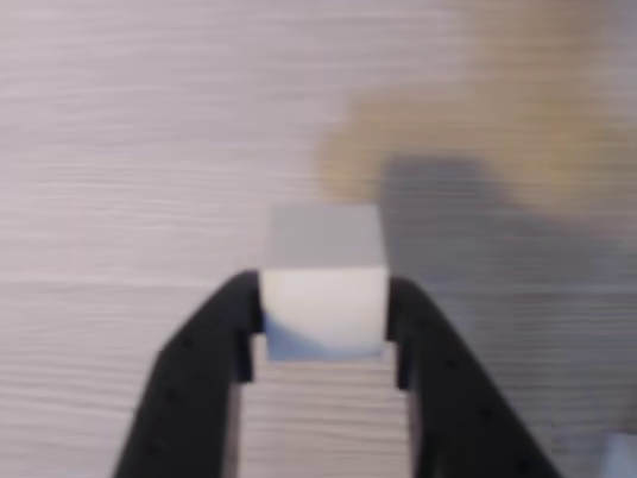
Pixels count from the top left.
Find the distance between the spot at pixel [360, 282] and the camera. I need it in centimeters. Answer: 11.4
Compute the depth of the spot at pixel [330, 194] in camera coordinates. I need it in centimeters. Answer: 17.3
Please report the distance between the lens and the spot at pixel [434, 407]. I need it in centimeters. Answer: 8.2
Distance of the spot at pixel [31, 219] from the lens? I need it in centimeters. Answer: 16.7
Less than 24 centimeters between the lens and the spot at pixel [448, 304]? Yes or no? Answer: Yes.
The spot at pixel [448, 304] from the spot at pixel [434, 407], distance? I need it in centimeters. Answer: 9.8
